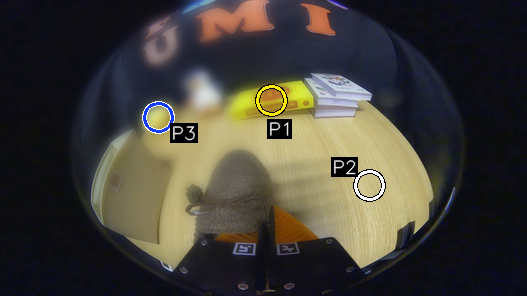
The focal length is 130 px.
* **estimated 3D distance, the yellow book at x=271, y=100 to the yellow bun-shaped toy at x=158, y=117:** 478 mm.
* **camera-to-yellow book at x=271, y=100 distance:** 380 mm.
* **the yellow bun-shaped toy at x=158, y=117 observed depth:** 417 mm.
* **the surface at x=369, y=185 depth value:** 214 mm.
